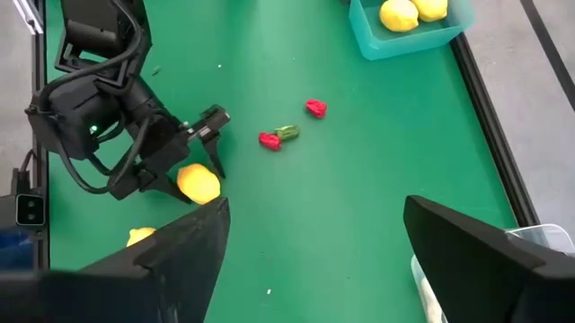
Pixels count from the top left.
camera depth of the spot at (129, 231):
44 centimetres
farther target (the spot at (510, 305), the spot at (290, 118)):
The spot at (290, 118)
distance from camera to the spot at (394, 142):
50 centimetres
lens-to-spot at (489, 186) distance:
49 centimetres
closer to camera (the spot at (479, 280) vs the spot at (340, 181)):
The spot at (479, 280)
d(the spot at (510, 305), the spot at (290, 118)):
45 centimetres
direct distance the spot at (394, 142)–the spot at (489, 186):
17 centimetres
